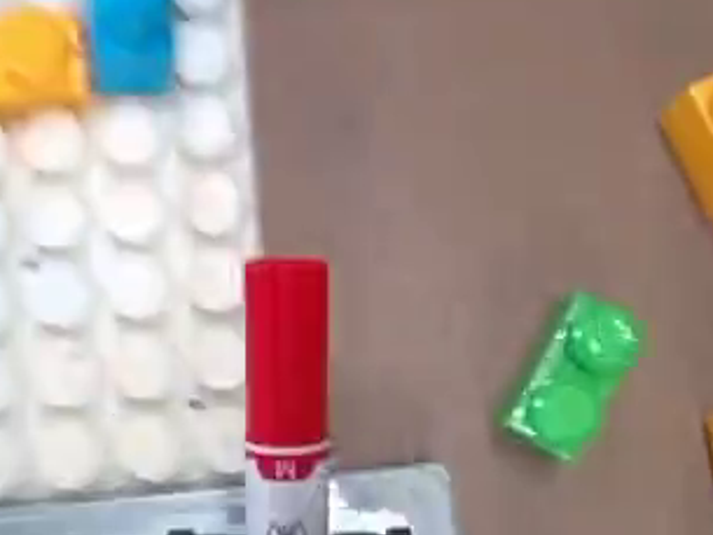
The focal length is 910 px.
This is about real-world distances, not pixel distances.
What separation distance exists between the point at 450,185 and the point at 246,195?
0.093m

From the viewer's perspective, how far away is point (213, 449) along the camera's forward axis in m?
0.345

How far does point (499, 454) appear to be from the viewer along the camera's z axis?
0.386 metres

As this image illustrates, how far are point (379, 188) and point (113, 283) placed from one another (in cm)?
12.4

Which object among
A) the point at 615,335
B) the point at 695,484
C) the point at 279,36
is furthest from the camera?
the point at 279,36

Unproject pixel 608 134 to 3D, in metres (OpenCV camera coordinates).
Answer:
(0.115, -0.061, 0.414)

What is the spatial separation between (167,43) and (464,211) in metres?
0.147

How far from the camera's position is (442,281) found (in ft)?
1.308

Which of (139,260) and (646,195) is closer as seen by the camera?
(139,260)

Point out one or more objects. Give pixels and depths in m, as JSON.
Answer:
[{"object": "pen", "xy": [286, 426], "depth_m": 0.130}]

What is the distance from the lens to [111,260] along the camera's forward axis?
36.0 cm

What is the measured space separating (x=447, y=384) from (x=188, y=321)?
11.5 centimetres

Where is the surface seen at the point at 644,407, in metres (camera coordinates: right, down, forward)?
(0.125, 0.061, 0.392)

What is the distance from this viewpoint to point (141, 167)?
36.6 centimetres

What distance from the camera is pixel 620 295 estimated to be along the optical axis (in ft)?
1.316

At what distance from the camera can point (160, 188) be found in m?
0.366

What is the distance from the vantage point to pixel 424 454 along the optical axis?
38.5 centimetres

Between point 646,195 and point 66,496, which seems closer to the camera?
point 66,496
